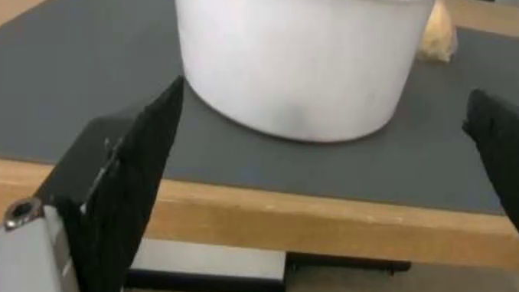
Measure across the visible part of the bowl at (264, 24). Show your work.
Physical size ≈ 17.2 cm
Opposite edges: (175, 4), (413, 59)
Size in pixels = √((413 − 175)² + (59 − 4)²) = 244 px
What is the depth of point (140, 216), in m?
0.10
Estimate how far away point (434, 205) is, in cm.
23.6
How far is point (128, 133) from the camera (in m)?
0.09
